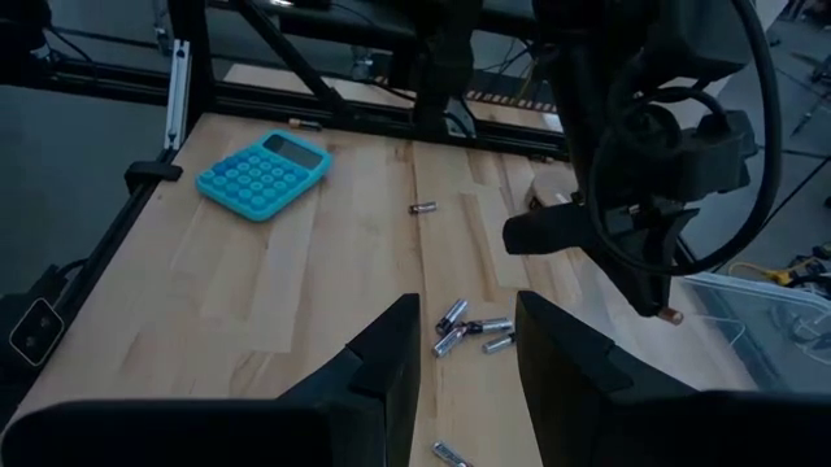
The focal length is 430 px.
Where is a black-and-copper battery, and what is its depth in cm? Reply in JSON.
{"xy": [457, 310], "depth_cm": 46.5}
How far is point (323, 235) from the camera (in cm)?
51.8
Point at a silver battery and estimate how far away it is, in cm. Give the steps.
Position in the image: (451, 339)
Edge pixels: (435, 356), (464, 327)
Span in pixels = √((464 − 435)² + (356 − 327)²) = 41 px
Physical span ≈ 4.4 cm
Depth = focal length × physical span ÷ span in pixels = 430 × 4.4 ÷ 41 = 46.1 cm
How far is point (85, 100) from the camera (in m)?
0.649
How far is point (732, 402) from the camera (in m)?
0.038
